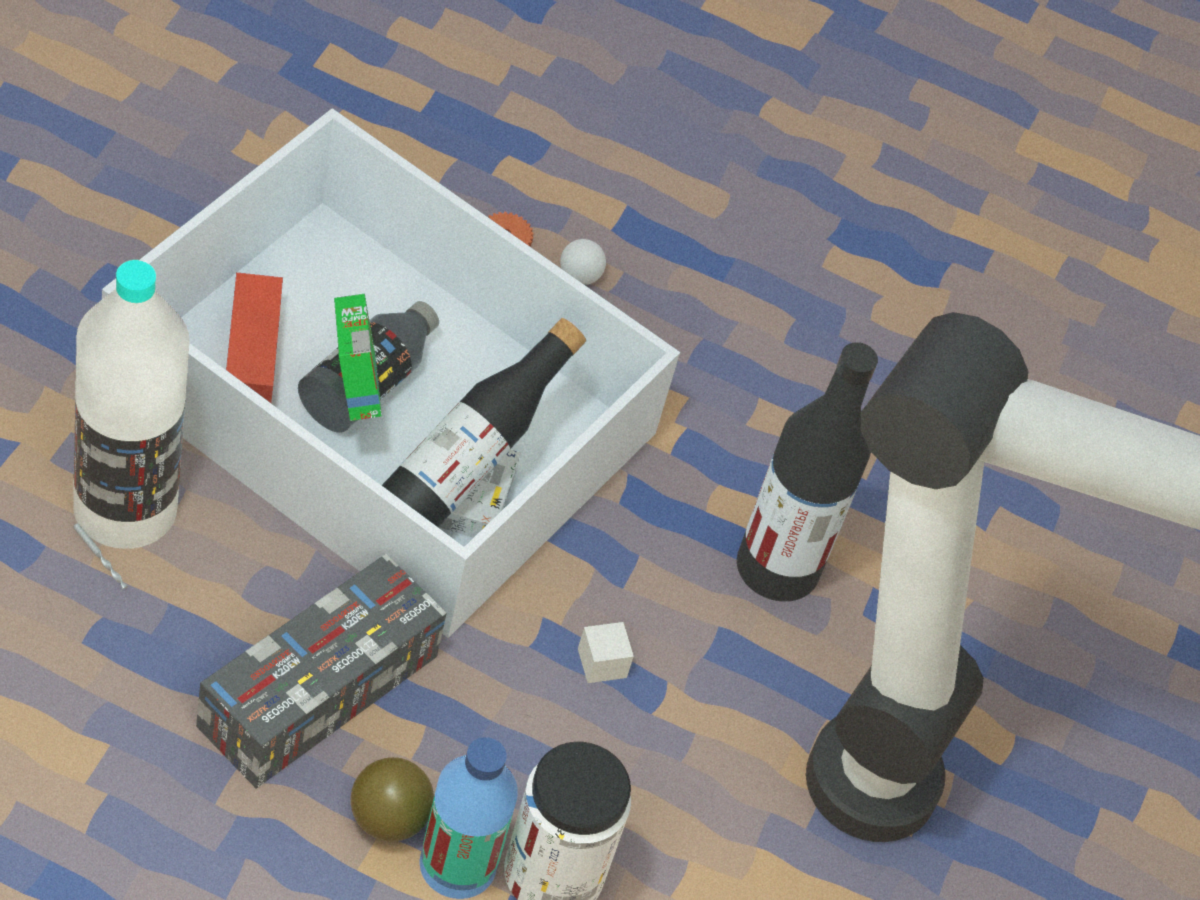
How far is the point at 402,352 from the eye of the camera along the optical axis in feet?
7.980

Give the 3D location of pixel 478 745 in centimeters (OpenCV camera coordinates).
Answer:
(-9.1, 22.2, 206.8)

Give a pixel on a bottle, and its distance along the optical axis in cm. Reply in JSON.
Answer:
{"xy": [809, 485], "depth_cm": 227.2}

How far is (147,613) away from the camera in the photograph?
7.527 feet

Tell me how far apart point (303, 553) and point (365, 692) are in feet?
0.545

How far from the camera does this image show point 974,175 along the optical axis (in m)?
2.754

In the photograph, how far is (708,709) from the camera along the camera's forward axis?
2.330m

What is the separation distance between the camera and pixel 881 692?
216.5 centimetres

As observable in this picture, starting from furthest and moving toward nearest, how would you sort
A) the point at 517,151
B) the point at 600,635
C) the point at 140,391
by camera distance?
1. the point at 517,151
2. the point at 600,635
3. the point at 140,391

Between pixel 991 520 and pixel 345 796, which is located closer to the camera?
pixel 345 796

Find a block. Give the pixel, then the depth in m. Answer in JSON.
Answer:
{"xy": [255, 331], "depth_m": 2.422}

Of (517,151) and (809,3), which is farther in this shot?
(809,3)

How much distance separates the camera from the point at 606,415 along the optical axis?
92.32 inches

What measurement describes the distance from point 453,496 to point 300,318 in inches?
11.08

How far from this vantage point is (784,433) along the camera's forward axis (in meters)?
2.276

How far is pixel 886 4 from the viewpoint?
2880 millimetres

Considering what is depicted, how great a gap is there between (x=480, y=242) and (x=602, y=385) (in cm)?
16.9

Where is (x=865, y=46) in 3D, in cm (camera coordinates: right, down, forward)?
(27.4, -41.7, 283.8)

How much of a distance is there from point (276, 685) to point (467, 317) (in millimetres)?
482
